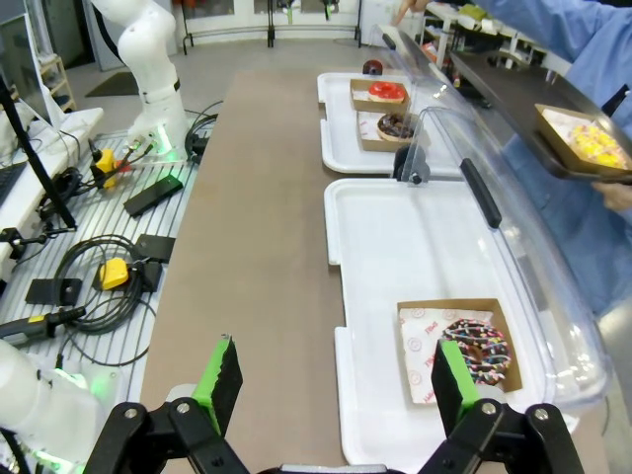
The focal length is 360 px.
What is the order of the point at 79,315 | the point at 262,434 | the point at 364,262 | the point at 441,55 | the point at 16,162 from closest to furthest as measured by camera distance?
the point at 262,434 < the point at 364,262 < the point at 79,315 < the point at 16,162 < the point at 441,55

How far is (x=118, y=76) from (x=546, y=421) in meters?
4.350

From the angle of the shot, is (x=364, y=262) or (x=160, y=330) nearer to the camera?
(x=160, y=330)

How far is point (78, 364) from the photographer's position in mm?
519

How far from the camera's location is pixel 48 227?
66.1 cm

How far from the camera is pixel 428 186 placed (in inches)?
23.80

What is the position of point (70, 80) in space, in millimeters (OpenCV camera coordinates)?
(-3073, -2062, 3377)

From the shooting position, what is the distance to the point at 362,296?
1.529 feet

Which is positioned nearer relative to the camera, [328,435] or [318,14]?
[328,435]

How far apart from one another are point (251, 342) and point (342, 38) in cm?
430.9

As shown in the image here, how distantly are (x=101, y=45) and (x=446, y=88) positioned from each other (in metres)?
4.393

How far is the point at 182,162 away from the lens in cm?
90.7

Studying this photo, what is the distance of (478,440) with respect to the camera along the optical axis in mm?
74

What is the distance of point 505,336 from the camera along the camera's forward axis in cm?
39.4

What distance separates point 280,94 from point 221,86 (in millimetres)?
2337

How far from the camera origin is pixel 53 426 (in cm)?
34.6

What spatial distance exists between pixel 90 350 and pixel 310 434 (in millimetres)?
456

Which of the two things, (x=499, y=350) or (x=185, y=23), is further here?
(x=185, y=23)

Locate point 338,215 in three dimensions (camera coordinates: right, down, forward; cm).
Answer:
(3.4, -4.6, 55.8)

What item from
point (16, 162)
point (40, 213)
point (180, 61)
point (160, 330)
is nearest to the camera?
point (160, 330)

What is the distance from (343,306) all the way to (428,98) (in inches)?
13.12

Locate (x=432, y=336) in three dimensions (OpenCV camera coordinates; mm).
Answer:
(146, 115, 425)

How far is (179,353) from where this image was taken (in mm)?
416
